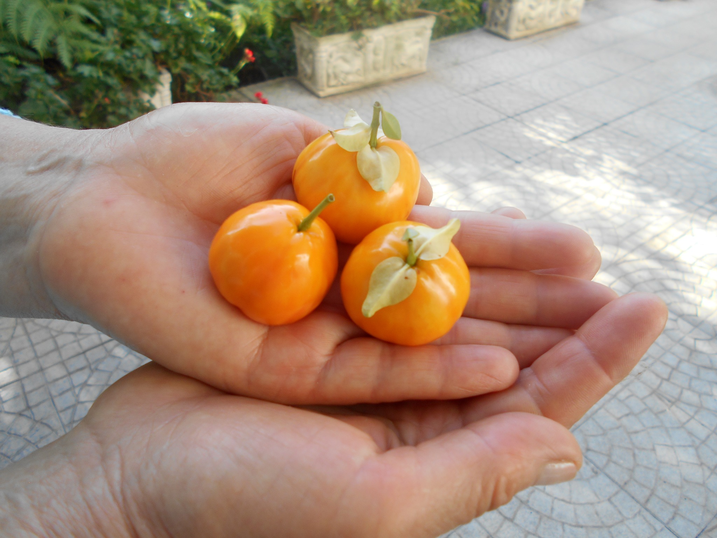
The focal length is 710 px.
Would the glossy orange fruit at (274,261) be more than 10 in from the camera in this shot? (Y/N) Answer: N
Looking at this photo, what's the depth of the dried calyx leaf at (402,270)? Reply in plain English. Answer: Measured from the camera, the dried calyx leaf at (402,270) is 8.4 in away.
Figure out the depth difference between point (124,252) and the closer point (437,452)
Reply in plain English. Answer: From the viewpoint, point (124,252) is farther than point (437,452) by approximately 1.3 in.
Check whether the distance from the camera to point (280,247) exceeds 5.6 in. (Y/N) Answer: Y
